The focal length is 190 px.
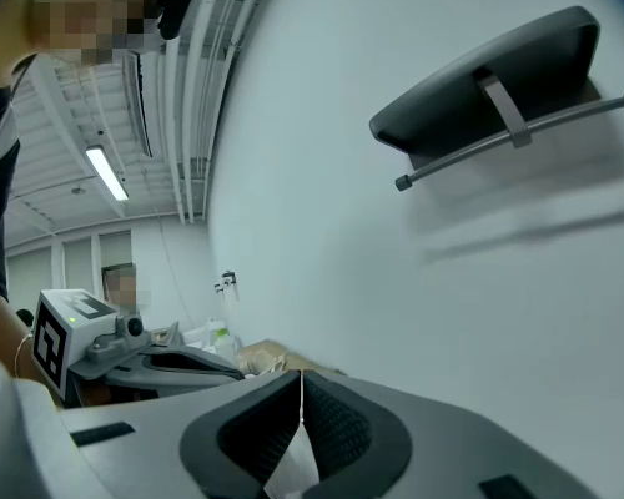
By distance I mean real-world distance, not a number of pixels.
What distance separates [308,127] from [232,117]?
1.131 metres

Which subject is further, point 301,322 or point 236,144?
point 236,144

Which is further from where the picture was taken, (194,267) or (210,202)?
(194,267)

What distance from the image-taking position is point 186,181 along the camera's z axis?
2.244m

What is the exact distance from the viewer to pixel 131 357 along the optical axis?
0.104 metres

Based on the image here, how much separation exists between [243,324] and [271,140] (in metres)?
1.415

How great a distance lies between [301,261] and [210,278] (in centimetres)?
341.6

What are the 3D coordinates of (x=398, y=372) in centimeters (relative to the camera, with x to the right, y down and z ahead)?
(16.6, 22.3, 29.0)

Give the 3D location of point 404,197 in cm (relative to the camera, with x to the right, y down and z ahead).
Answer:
(14.4, -8.3, 28.1)

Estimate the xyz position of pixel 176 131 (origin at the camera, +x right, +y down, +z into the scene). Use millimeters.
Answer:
(-1317, -1234, 1520)

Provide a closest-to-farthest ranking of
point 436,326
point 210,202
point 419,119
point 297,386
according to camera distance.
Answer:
1. point 297,386
2. point 419,119
3. point 436,326
4. point 210,202

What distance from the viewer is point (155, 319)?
2673mm

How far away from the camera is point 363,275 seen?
36.2 cm

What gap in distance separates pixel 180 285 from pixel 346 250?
12.303 ft

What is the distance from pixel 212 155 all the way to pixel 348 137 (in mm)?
2320

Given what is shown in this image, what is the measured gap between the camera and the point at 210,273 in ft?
11.008

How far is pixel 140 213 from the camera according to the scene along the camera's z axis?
2872 millimetres

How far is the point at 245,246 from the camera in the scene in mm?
1120

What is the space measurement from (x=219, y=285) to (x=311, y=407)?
2.832 meters

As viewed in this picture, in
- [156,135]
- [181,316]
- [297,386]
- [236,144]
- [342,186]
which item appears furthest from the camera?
[181,316]

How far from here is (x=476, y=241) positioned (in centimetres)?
19.9

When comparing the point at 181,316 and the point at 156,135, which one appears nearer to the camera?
the point at 156,135

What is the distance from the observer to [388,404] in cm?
5.4
